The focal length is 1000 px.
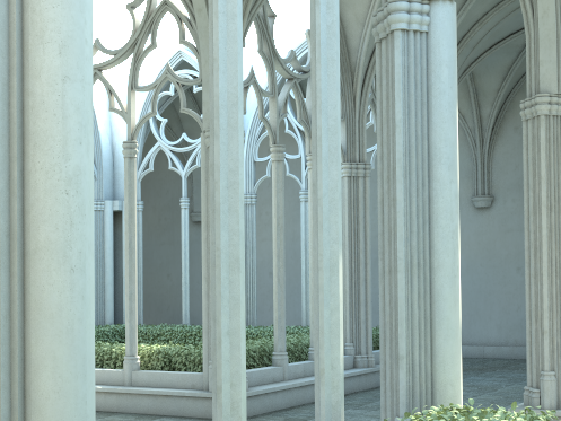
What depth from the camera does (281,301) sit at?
51.5ft

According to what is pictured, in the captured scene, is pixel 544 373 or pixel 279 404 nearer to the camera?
pixel 544 373

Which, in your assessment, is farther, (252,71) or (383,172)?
(252,71)

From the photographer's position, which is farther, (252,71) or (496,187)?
(496,187)

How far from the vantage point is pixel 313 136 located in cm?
671

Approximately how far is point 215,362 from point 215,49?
172 centimetres

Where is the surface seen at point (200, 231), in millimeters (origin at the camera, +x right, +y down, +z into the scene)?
(-2373, 639, 29507)

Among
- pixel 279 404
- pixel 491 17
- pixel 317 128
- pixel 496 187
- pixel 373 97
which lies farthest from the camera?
pixel 496 187

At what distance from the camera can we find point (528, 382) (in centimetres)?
1215

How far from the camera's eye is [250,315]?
77.7 ft

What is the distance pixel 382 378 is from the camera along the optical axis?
320 inches

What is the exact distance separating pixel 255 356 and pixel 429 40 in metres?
8.58

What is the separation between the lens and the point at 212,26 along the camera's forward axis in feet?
18.3

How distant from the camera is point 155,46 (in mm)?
15185

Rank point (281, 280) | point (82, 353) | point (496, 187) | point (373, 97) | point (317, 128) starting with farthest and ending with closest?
point (496, 187) > point (373, 97) > point (281, 280) > point (317, 128) > point (82, 353)

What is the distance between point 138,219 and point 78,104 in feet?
71.3

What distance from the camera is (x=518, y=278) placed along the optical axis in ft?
82.1

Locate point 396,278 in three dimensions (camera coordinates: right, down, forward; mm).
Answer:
(905, 531, 7832)

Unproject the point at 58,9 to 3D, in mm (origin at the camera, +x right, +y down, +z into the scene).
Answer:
(-861, -775, 3886)

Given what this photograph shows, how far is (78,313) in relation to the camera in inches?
151

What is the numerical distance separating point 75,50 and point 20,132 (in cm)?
38

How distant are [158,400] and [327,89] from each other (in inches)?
340

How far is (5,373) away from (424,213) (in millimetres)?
4725
